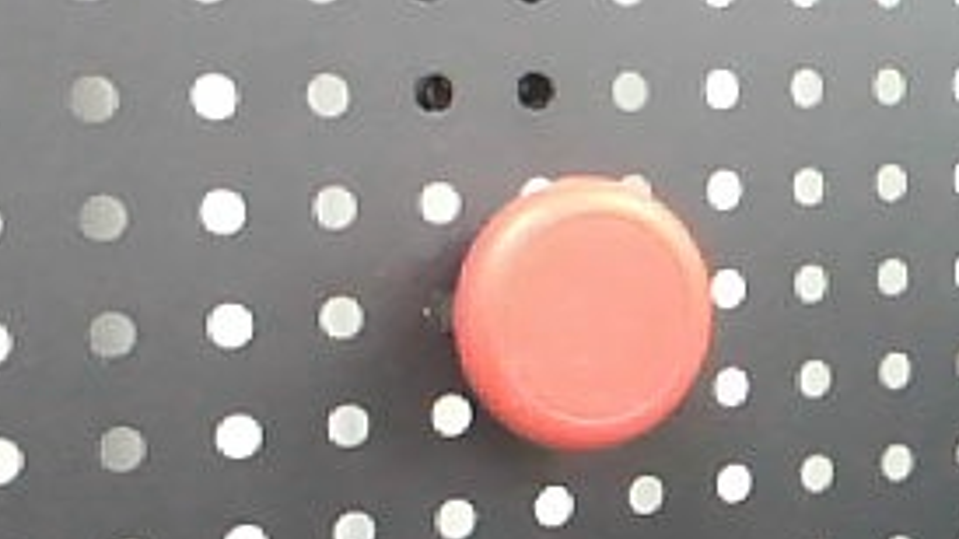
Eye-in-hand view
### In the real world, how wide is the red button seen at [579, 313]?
3.9 centimetres, roughly.

